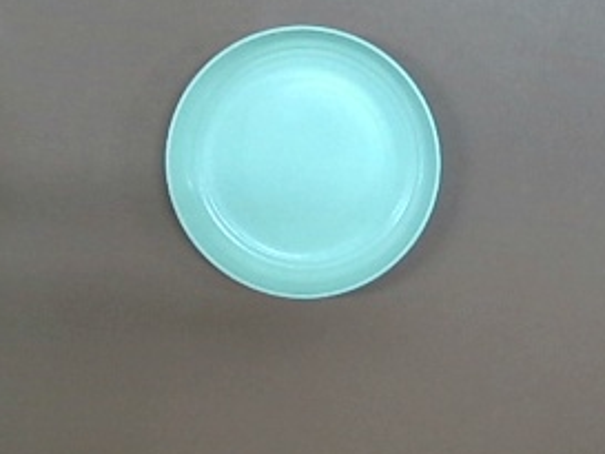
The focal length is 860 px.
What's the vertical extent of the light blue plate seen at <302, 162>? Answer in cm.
2.0 cm.
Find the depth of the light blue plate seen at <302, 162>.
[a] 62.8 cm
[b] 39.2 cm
[a]
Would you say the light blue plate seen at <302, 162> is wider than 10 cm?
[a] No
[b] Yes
[b]
